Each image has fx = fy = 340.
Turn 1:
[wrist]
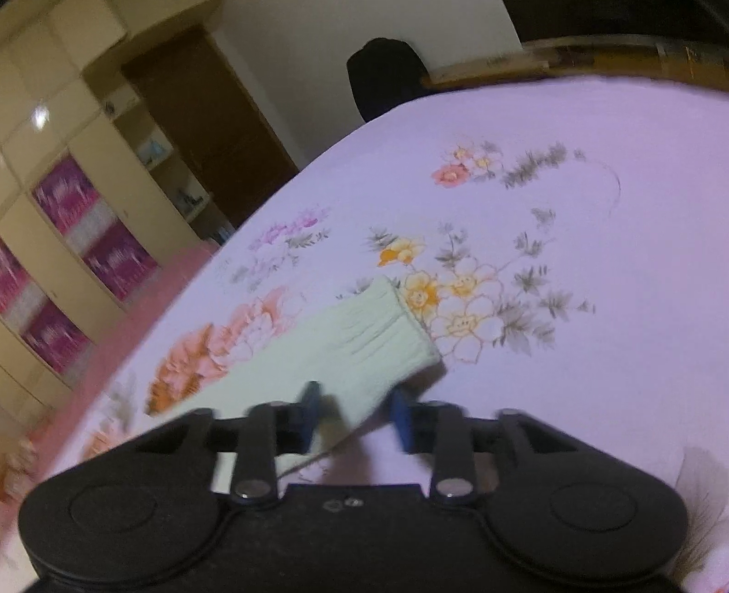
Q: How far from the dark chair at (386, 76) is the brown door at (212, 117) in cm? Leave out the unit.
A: 167
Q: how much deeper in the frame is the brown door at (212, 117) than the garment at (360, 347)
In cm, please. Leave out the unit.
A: 234
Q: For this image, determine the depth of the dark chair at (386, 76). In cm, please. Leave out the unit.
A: 168
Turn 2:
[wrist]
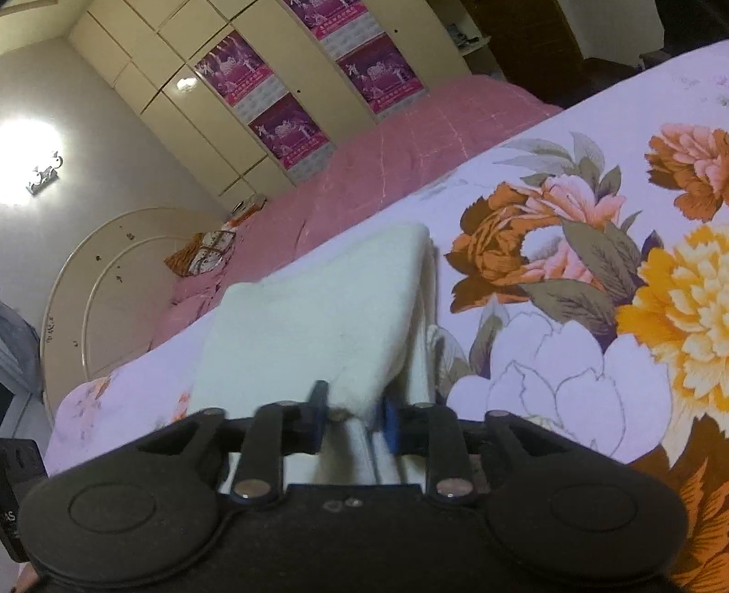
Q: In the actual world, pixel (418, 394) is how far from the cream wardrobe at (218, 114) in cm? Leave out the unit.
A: 255
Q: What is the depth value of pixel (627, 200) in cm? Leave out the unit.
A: 16
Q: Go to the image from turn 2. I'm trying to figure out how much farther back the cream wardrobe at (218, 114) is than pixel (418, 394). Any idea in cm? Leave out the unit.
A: 189
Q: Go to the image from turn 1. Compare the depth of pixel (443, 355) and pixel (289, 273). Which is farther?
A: pixel (289, 273)
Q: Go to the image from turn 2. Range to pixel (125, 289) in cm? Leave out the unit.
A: 146
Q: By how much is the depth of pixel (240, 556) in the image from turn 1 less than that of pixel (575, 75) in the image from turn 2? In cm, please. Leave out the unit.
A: 191
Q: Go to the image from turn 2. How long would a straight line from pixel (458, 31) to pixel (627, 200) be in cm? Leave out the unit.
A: 271
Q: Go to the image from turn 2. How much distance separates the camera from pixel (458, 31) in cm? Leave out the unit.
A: 196
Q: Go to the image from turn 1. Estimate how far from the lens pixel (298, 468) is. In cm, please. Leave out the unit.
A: 13
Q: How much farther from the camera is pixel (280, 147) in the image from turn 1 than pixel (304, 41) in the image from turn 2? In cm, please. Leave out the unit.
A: 120
